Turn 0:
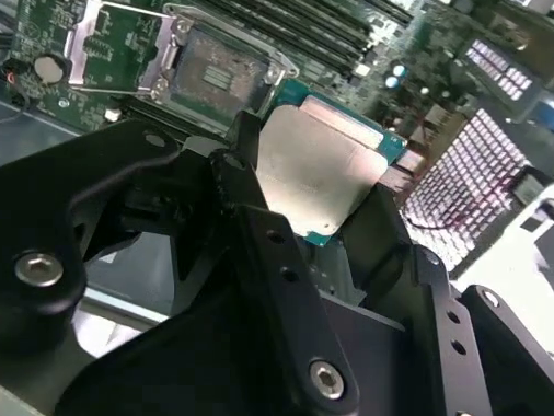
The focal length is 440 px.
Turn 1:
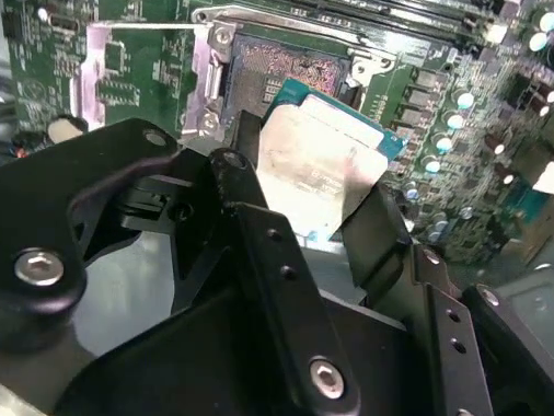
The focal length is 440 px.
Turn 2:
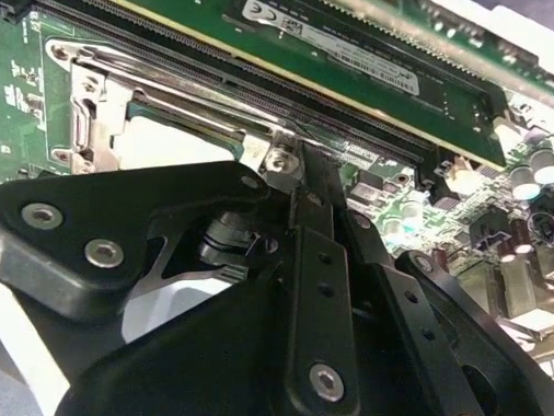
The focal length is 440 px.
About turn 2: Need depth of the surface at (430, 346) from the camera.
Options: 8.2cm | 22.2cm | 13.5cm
8.2cm
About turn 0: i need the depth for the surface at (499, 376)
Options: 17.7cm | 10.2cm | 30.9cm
10.2cm
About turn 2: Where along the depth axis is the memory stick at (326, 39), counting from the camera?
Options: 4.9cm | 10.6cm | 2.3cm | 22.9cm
10.6cm
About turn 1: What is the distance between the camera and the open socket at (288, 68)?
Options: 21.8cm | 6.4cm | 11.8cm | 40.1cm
21.8cm
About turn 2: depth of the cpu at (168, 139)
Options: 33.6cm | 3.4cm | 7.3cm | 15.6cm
15.6cm
